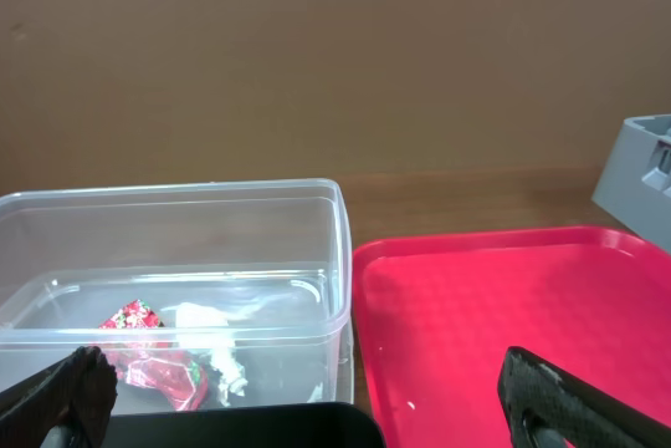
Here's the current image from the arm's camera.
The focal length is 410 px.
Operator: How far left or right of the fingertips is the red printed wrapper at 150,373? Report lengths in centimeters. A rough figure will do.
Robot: left 9
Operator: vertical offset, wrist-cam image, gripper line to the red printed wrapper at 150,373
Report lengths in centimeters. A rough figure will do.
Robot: down 12
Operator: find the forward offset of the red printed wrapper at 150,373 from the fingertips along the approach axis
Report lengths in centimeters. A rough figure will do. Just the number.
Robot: 11
